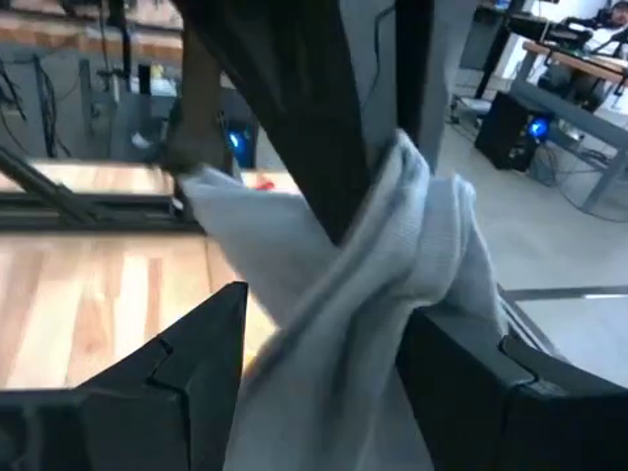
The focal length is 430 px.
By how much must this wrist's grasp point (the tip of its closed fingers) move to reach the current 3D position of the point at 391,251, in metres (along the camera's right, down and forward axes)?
(0.011, -0.015, -0.028)

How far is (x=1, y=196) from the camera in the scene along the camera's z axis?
52.2 centimetres

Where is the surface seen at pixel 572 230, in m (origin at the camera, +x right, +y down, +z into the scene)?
(1.656, -0.030, 2.830)

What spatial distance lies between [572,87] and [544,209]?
1.145 metres

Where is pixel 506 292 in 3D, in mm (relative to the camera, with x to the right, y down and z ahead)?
(929, 275, 2116)

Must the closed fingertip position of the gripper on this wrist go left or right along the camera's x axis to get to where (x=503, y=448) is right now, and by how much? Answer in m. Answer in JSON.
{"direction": "right", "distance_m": 0.025}

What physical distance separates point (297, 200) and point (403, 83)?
40 mm

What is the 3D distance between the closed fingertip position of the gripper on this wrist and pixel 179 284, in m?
0.414

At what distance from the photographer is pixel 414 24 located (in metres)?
0.078

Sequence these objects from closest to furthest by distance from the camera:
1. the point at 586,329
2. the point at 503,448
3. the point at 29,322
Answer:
the point at 503,448, the point at 29,322, the point at 586,329

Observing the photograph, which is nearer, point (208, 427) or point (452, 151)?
point (208, 427)

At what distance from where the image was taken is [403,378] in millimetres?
97

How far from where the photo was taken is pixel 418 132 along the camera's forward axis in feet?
0.274

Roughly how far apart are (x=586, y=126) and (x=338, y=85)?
3.637 metres

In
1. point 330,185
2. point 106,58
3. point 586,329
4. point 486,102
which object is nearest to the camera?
point 330,185

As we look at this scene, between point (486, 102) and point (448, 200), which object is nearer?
point (448, 200)

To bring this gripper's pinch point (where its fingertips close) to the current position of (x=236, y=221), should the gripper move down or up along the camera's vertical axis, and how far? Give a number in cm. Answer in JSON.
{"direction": "up", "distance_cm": 2.2}

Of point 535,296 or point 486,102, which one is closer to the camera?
point 535,296

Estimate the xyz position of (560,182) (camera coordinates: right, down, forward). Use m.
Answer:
(1.906, -0.411, 3.406)

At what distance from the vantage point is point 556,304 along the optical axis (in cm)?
212.2

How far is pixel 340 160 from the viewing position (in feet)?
0.283

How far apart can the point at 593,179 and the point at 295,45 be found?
13.267 ft

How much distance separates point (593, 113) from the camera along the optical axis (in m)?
3.206

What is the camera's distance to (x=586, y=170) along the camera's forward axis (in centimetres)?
348.1

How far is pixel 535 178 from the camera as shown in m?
3.453

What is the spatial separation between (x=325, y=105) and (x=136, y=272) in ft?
1.523

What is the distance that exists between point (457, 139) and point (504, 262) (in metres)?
1.836
